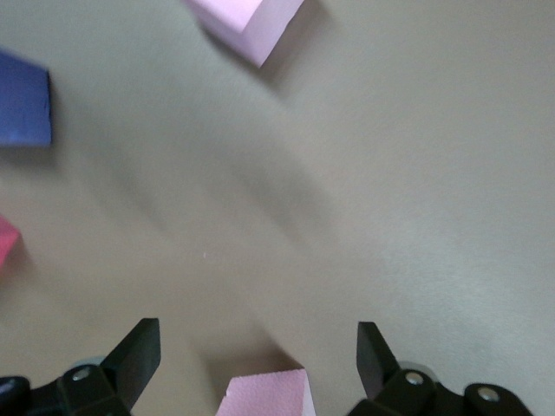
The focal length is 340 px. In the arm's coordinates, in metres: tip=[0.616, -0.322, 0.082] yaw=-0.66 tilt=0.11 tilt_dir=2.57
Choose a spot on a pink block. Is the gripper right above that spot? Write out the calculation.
Pink block: at (280, 393)
Spot straight below the gripper: (279, 283)
Gap right in the image ≈ 0.002 m
Gap up in the image ≈ -0.072 m
Image right, in the arm's axes = (cos(yaw), sin(yaw)) = (cos(-0.66), sin(-0.66)) = (0.790, -0.613)
Image up, in the arm's axes = (-sin(yaw), cos(yaw)) = (0.613, 0.790)
Move = gap right · image right + gap up · image up = 0.002 · (0.790, -0.613) + (-0.072) · (0.613, 0.790) = (-0.043, -0.058) m
Target = tip + move = (0.616, -0.322) + (-0.043, -0.058) = (0.573, -0.380) m
Length of the move = √((-0.043)² + (-0.058)²) = 0.072 m
Lined up (within 0.02 m)? 0.072 ≥ 0.02, so no
